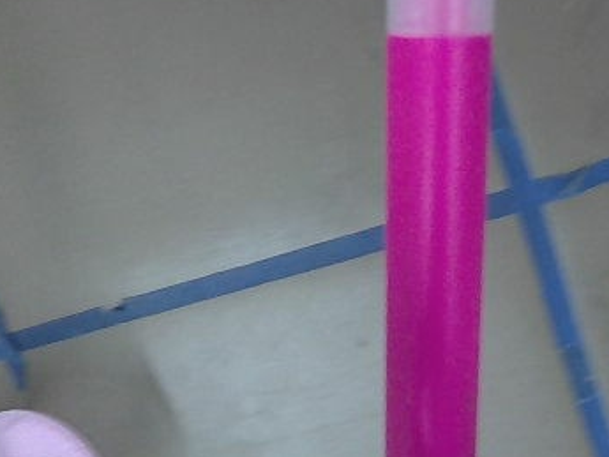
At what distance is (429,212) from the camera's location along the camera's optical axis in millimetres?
124

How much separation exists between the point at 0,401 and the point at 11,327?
1.57 inches

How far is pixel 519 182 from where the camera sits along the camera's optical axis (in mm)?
306

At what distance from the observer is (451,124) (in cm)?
12.0

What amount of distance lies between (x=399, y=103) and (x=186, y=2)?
8.91 inches

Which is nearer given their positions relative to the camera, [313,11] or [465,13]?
[465,13]

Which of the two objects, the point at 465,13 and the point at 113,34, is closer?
the point at 465,13

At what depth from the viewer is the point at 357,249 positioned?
331 millimetres

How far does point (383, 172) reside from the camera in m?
0.320

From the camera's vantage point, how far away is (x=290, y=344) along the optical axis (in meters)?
0.349

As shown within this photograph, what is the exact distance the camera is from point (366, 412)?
0.345 metres

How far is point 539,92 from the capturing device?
0.297 m

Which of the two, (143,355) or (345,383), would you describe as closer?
(345,383)

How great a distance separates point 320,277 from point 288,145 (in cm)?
5.6

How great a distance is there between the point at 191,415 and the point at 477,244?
26.9cm

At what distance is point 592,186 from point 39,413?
0.271 metres

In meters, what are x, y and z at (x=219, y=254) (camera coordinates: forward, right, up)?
(0.349, -0.035, -0.011)

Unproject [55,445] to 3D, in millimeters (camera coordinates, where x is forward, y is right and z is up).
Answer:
(379, -112, -98)

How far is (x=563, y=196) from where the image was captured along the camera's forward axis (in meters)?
0.302

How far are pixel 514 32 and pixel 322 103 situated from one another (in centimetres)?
7.7

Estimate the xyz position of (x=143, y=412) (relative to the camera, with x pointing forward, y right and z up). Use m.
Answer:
(0.379, -0.073, -0.084)

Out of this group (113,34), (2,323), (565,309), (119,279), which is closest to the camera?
(565,309)

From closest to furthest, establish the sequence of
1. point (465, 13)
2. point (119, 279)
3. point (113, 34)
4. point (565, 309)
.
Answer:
1. point (465, 13)
2. point (565, 309)
3. point (113, 34)
4. point (119, 279)
